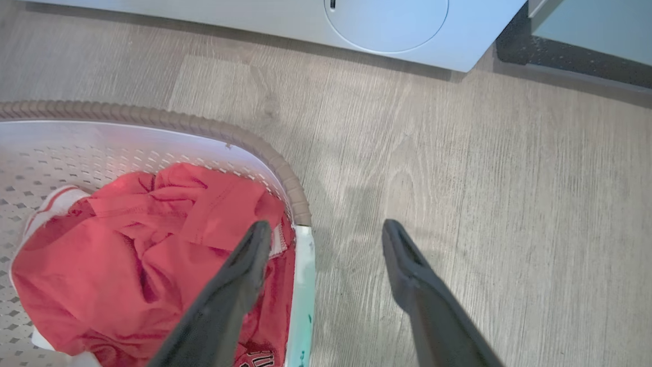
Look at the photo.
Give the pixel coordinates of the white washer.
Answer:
(385, 9)
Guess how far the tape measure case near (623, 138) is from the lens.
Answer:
No tape measure case in this image.
